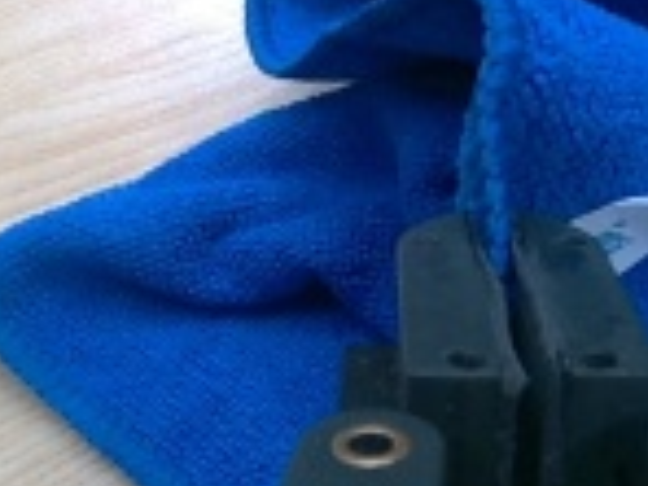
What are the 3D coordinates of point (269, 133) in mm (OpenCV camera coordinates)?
(-10, -21, 180)

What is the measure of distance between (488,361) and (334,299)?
9.0cm

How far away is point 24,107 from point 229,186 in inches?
2.65

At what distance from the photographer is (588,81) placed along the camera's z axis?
0.114 metres

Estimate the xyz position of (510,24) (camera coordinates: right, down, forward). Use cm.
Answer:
(2.2, -2.6, 11.1)

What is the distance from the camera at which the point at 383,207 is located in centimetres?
16.3

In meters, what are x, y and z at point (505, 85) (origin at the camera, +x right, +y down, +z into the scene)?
(0.021, -0.018, 0.109)

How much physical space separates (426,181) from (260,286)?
3.4 centimetres

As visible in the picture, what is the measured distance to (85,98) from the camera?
0.699 feet

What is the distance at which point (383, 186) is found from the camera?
16.7cm

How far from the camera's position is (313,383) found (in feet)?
0.514

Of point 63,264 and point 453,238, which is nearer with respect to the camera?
point 453,238

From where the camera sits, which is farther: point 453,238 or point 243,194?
point 243,194

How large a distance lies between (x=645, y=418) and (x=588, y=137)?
0.174 ft

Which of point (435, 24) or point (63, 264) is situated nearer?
point (435, 24)

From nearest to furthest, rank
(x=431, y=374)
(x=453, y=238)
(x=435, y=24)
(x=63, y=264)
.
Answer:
(x=431, y=374) < (x=453, y=238) < (x=435, y=24) < (x=63, y=264)

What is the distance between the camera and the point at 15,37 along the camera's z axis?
8.93 inches

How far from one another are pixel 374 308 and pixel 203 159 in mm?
45

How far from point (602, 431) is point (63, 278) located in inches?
4.47

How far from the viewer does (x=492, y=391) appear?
76mm

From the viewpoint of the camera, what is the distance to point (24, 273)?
16.4 centimetres

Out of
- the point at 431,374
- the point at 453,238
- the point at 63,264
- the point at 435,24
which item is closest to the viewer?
the point at 431,374

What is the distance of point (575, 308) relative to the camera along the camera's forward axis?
0.274ft
